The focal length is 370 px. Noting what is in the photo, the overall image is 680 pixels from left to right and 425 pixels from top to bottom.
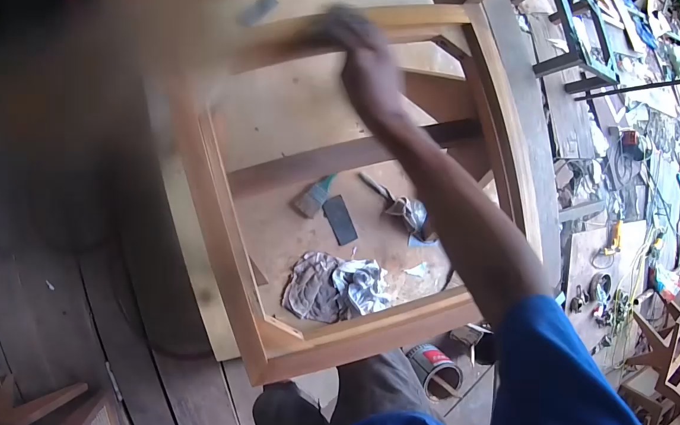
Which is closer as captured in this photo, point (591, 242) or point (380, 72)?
point (380, 72)

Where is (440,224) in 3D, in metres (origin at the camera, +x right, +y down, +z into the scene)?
(0.106, 0.010, 0.375)

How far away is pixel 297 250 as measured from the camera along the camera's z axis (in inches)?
35.88

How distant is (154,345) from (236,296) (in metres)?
1.04

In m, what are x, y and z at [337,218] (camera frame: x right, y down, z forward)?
(-0.006, 0.015, 0.932)

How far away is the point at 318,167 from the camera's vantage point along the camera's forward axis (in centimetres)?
54.4

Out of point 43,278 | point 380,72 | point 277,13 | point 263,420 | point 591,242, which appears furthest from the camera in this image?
point 591,242

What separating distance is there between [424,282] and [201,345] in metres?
0.88

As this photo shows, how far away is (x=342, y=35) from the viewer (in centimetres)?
41.2

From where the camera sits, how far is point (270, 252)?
89.4 centimetres

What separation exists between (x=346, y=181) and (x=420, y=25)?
0.50 meters

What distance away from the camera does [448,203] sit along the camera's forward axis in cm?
36.6

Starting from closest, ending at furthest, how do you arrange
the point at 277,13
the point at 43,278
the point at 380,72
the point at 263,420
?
the point at 380,72
the point at 263,420
the point at 277,13
the point at 43,278

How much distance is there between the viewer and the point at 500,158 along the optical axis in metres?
0.51

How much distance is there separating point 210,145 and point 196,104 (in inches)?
2.24

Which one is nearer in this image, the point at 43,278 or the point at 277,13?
the point at 277,13

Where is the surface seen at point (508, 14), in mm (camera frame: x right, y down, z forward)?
(865, -1019, 1494)

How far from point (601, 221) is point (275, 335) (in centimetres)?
215.3

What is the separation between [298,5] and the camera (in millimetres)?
915

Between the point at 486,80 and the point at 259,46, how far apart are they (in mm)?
328

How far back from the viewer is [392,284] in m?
0.96

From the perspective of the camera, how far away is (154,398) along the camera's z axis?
4.010 feet
